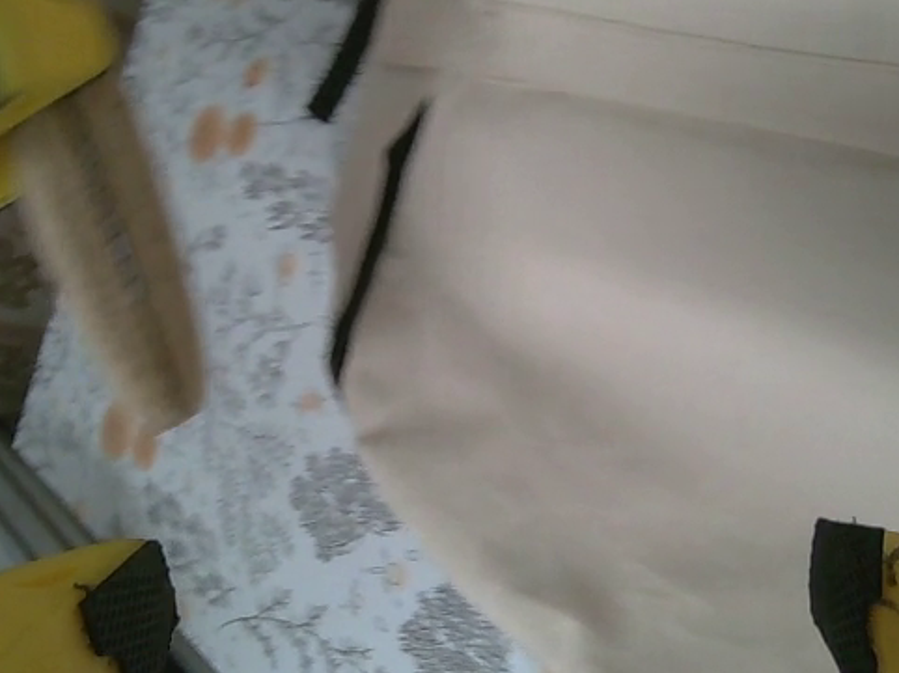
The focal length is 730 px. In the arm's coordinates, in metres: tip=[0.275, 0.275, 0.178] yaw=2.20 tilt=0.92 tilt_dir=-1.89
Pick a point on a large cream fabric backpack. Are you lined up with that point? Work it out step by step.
Large cream fabric backpack: pixel (687, 274)
Spot straight below the gripper: (782, 524)
Error right in the image ≈ -0.014 m
Error up in the image ≈ 0.067 m
Image right, in the arm's axes = (cos(yaw), sin(yaw)) = (cos(2.20), sin(2.20)) = (-0.589, 0.808)
Image up, in the arm's axes = (-sin(yaw), cos(yaw)) = (-0.808, -0.589)
Move = error right × image right + error up × image up = -0.014 × (-0.589, 0.808) + 0.067 × (-0.808, -0.589) = (-0.046, -0.051) m
Target = tip + move = (0.275, 0.275) + (-0.046, -0.051) = (0.229, 0.224) m
Distance to move = √((-0.046)² + (-0.051)²) = 0.069 m
Lined up (within 0.02 m)? 0.069 ≥ 0.02, so no
